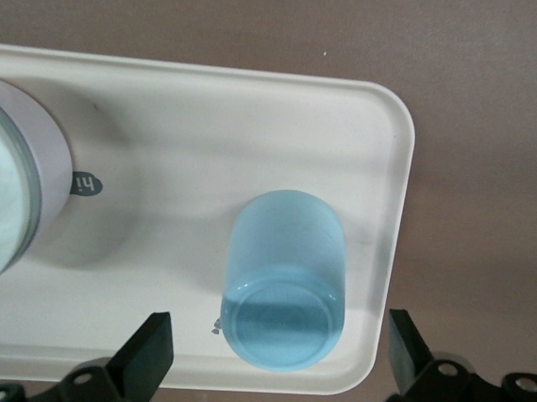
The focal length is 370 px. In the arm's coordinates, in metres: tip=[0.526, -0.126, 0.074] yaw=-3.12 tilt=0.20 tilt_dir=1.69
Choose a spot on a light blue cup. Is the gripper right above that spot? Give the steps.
Light blue cup: pixel (281, 312)
Where the gripper would land: (281, 317)
Error right in the picture ~ 0.000 m
Error up in the picture ~ 0.009 m
Picture right, in the arm's axes = (cos(yaw), sin(yaw)) = (cos(-3.12), sin(-3.12)) = (-1.000, -0.022)
Picture up, in the arm's axes = (-sin(yaw), cos(yaw)) = (0.022, -1.000)
Move = error right * picture right + error up * picture up = 0.000 * (-1.000, -0.022) + 0.009 * (0.022, -1.000) = (0.000, -0.009) m
Target = tip + move = (0.526, -0.126) + (0.000, -0.009) = (0.526, -0.135) m
Distance to move = sqrt(0.000**2 + (-0.009)**2) = 0.009 m
Lined up (within 0.02 m)? 0.009 < 0.02, so yes
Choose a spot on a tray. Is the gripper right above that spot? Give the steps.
Tray: pixel (176, 142)
Where the gripper would land: (281, 317)
Error right in the picture ~ -0.064 m
Error up in the picture ~ 0.066 m
Picture right, in the arm's axes = (cos(yaw), sin(yaw)) = (cos(-3.12), sin(-3.12)) = (-1.000, -0.022)
Picture up, in the arm's axes = (-sin(yaw), cos(yaw)) = (0.022, -1.000)
Move = error right * picture right + error up * picture up = -0.064 * (-1.000, -0.022) + 0.066 * (0.022, -1.000) = (0.065, -0.065) m
Target = tip + move = (0.526, -0.126) + (0.065, -0.065) = (0.591, -0.191) m
Distance to move = sqrt(0.065**2 + (-0.065)**2) = 0.092 m
Lined up (within 0.02 m)? 0.092 >= 0.02, so no
